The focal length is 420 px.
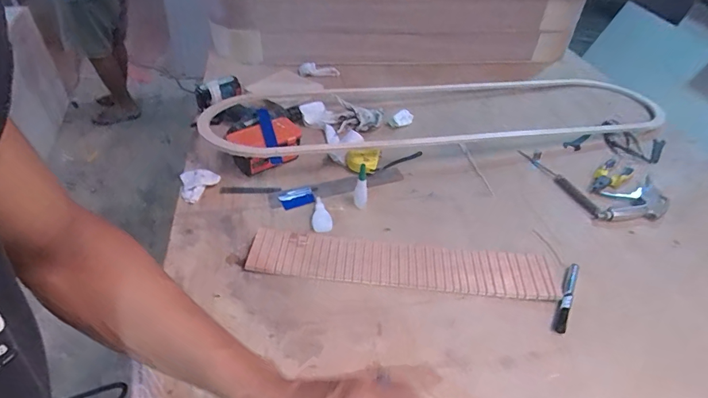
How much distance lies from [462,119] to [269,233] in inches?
22.23

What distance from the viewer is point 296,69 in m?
1.223

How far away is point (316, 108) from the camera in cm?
102.0

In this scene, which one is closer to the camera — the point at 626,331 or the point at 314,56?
the point at 626,331

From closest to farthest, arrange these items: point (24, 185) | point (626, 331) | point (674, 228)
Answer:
1. point (24, 185)
2. point (626, 331)
3. point (674, 228)

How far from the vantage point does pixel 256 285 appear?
2.159 feet

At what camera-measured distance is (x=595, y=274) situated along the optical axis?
0.695 m

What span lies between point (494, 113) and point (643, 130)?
0.344 m

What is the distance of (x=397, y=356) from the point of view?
0.578 meters

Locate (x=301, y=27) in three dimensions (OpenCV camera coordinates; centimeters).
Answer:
(-14.1, -46.3, 112.3)

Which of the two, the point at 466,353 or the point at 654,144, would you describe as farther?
the point at 654,144

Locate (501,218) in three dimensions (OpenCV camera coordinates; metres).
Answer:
(0.280, 0.036, 0.784)

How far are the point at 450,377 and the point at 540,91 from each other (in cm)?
88.5

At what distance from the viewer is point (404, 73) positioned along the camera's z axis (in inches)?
50.46

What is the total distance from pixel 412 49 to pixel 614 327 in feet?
2.958

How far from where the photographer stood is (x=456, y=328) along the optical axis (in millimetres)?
620

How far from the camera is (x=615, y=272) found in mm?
699

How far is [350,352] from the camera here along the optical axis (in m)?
0.581

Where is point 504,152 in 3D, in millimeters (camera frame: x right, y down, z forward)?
(344, -106, 947)

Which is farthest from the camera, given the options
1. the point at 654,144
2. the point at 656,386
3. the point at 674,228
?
the point at 654,144

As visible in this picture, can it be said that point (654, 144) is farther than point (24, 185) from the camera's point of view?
Yes

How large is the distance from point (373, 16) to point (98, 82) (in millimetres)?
1693

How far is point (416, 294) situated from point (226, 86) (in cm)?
66.9
